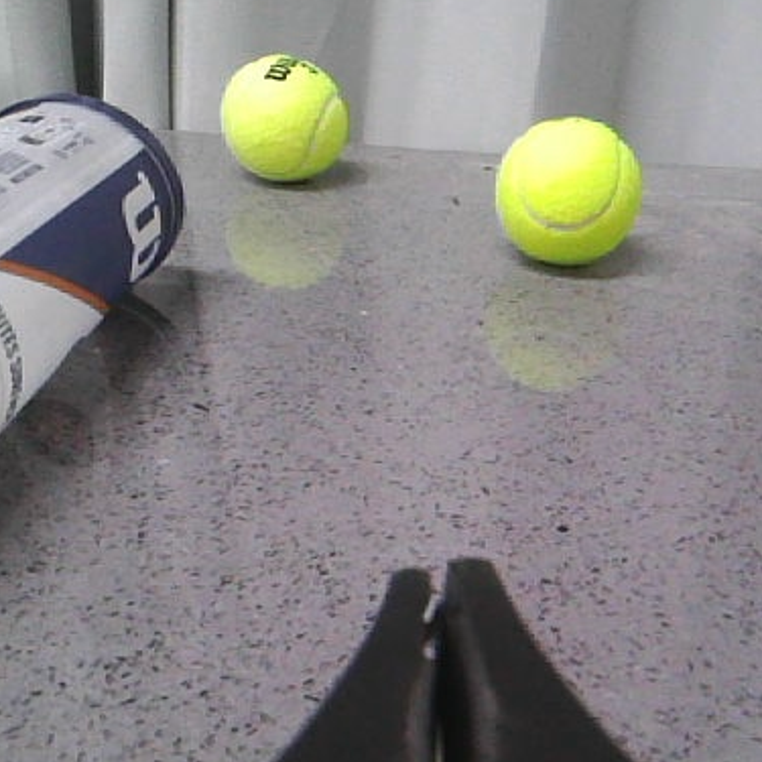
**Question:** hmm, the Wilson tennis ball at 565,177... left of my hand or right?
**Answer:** Right, as far as I can tell.

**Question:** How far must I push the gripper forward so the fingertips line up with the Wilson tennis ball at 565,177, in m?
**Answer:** That'd be 0.33 metres.

